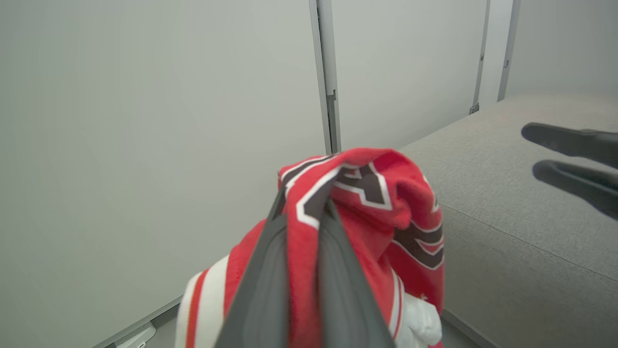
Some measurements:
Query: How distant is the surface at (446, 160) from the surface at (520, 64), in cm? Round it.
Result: I'd say 106 cm.
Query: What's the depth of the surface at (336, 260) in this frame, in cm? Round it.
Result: That's 6 cm.
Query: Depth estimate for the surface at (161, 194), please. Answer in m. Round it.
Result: The surface at (161, 194) sits about 0.55 m away.
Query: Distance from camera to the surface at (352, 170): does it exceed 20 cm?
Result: No.
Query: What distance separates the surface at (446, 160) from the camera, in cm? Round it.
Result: Around 53 cm.
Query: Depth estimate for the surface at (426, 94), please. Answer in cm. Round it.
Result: I'd estimate 107 cm.
